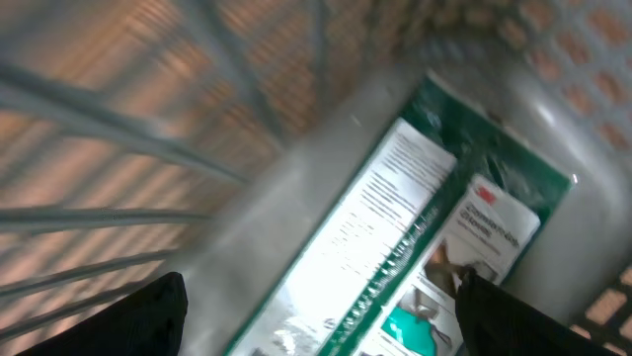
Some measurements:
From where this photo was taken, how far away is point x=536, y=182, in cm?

Roughly 24.7 centimetres from the viewpoint.

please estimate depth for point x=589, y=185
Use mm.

It's roughly 250 millimetres from the lens.

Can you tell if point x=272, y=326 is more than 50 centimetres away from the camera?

No

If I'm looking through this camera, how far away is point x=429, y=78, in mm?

Its depth is about 257 millimetres.

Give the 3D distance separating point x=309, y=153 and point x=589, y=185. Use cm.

That's roughly 22.1 centimetres.

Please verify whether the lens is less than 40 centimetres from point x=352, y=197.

Yes

